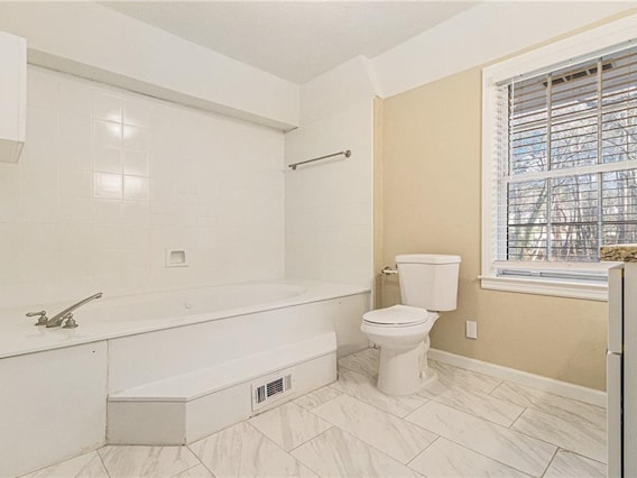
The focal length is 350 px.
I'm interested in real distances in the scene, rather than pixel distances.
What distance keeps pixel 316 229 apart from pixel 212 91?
1.40 m

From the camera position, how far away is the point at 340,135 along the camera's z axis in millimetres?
2941

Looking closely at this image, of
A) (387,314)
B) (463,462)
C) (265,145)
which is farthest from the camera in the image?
(265,145)

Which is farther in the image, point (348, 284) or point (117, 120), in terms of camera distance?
point (348, 284)

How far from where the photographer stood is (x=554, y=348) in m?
1.99

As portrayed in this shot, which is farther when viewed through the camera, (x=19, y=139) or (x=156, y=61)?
(x=156, y=61)

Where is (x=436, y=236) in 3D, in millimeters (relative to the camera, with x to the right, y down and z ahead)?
(825, -19, 2465)

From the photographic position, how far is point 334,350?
7.08ft

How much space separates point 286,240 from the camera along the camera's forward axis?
3390mm

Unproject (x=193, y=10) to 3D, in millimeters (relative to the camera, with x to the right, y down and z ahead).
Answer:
(-769, -1399, 2096)

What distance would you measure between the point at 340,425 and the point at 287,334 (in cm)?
64

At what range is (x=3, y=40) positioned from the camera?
141 cm

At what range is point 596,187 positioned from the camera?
1.93 m

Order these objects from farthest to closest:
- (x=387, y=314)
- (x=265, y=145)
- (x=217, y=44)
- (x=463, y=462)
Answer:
1. (x=265, y=145)
2. (x=217, y=44)
3. (x=387, y=314)
4. (x=463, y=462)

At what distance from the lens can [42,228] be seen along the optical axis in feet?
6.72

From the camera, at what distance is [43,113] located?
2.05 m

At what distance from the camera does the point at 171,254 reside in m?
2.61

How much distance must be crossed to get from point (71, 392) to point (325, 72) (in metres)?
2.76

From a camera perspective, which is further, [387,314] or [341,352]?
[341,352]

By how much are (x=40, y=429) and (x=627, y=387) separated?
1.88 metres

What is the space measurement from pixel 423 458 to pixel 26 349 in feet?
5.20

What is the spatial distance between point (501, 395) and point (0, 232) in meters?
2.97

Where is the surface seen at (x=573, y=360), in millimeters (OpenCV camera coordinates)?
(1373, 657, 1928)
